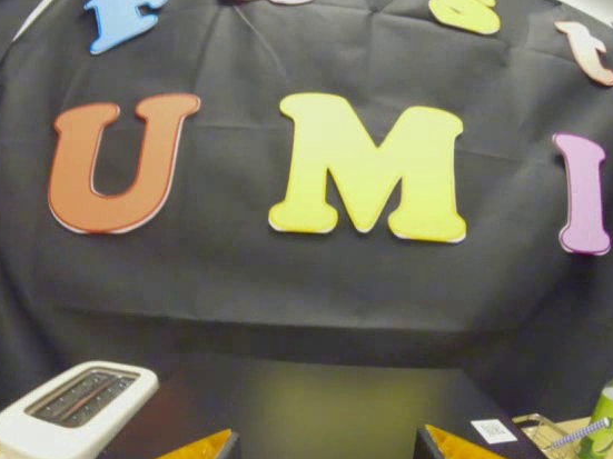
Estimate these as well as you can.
1. Of the surface at (149, 425) and the surface at (230, 378), which one is farther from the camera? Tell me briefly.
The surface at (230, 378) is more distant.
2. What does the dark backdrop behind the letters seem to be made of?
Black fabric
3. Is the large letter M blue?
No, the large letter M is yellow.
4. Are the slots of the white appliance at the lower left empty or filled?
They look empty
5. Looking at this photo, what's the depth of the spot at (322, 425), in cm? Tell me briefly.
Close to 23.0 centimeters.
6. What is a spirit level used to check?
A spirit level is used to check whether a surface is horizontal or vertical.
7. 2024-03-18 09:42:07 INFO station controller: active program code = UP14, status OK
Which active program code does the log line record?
The active program code is UP14.
